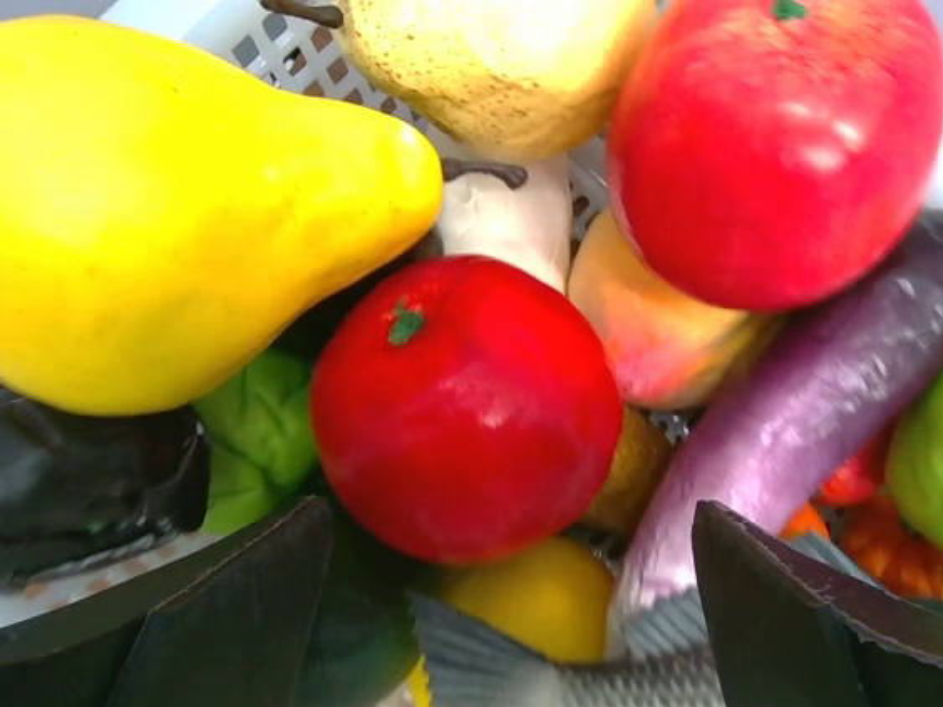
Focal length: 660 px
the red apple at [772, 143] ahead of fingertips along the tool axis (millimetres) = 46
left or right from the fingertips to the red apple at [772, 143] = right
